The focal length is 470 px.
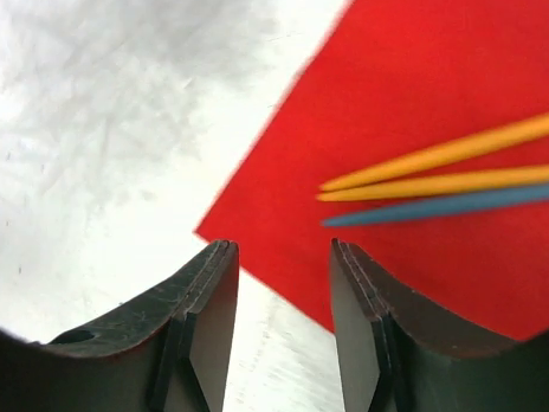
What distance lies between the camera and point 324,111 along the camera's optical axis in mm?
228

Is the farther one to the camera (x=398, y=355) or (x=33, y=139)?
(x=33, y=139)

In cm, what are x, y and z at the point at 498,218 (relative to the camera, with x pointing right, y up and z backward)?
(10.5, -0.6, -21.5)

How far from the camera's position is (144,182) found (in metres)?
0.252

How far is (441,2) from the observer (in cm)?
21.1

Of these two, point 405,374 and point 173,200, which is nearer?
point 405,374

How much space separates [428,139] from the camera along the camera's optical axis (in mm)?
219

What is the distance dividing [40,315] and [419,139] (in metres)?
0.233

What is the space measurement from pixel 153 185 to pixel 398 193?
128 mm

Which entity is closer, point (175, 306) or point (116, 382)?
point (116, 382)

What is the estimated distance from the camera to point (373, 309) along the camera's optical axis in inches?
3.49

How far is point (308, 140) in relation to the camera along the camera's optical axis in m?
0.231

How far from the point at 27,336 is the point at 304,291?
0.168 metres

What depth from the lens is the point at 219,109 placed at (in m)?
0.239

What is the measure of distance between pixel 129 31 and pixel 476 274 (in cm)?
21.5

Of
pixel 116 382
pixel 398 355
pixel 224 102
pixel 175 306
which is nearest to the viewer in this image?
pixel 116 382

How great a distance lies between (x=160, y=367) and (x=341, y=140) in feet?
0.593

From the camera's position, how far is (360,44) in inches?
8.68

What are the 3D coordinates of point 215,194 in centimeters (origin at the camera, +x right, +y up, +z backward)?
(-3.1, 0.6, -24.5)

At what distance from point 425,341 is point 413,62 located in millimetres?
179

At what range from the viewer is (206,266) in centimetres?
11.5

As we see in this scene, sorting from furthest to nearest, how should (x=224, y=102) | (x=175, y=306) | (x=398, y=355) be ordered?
(x=224, y=102), (x=175, y=306), (x=398, y=355)

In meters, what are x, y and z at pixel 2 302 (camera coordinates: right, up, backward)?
(-0.160, -0.057, -0.279)
